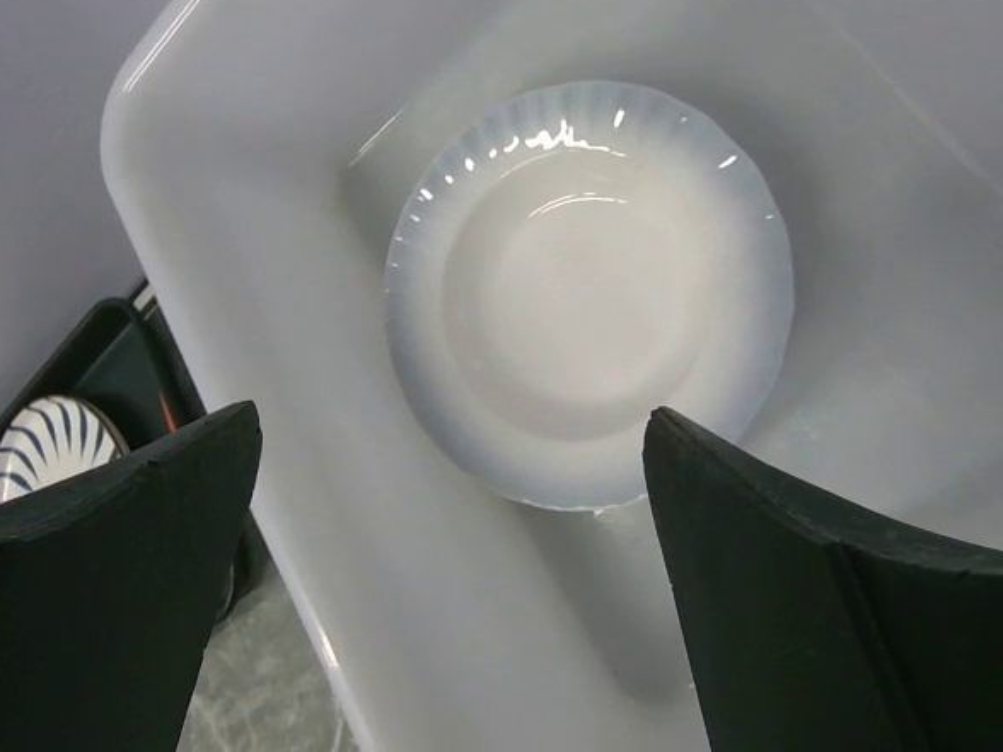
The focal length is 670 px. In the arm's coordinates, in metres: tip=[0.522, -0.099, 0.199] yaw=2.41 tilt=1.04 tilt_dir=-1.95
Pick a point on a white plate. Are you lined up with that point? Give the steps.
White plate: at (587, 273)
Where the gripper would land if lowered straight down: (661, 405)
Gap right in the image: about -0.033 m
Gap up in the image: about 0.062 m
Image right, in the arm's axes = (cos(yaw), sin(yaw)) = (cos(2.41), sin(2.41)) = (-0.744, 0.668)
Image up, in the arm's axes = (-sin(yaw), cos(yaw)) = (-0.668, -0.744)
Move = gap right * image right + gap up * image up = -0.033 * (-0.744, 0.668) + 0.062 * (-0.668, -0.744) = (-0.017, -0.068) m
Target = tip + move = (0.522, -0.099) + (-0.017, -0.068) = (0.505, -0.167) m
Length of the move = sqrt((-0.017)^2 + (-0.068)^2) = 0.070 m
Lined up (within 0.02 m)? 0.070 >= 0.02, so no
